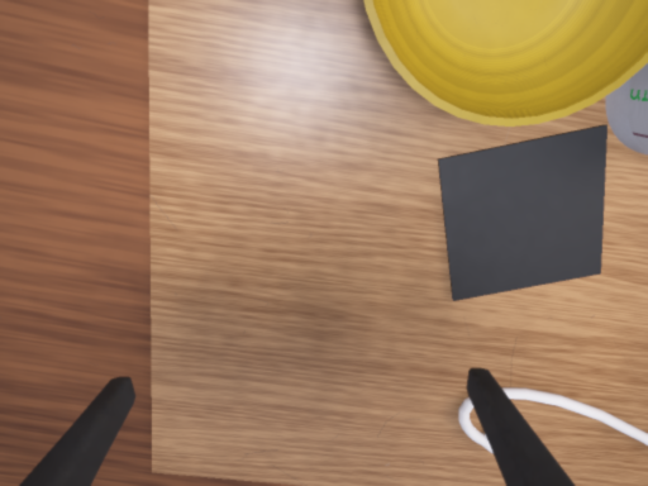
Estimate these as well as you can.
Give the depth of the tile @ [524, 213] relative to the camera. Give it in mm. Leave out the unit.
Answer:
216
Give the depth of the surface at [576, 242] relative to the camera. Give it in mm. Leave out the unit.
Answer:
222
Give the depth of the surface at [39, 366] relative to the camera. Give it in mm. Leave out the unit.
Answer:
250
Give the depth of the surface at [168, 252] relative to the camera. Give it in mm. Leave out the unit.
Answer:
223
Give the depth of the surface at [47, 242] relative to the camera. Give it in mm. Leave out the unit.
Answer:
221
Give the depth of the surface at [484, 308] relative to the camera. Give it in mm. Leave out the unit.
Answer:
239
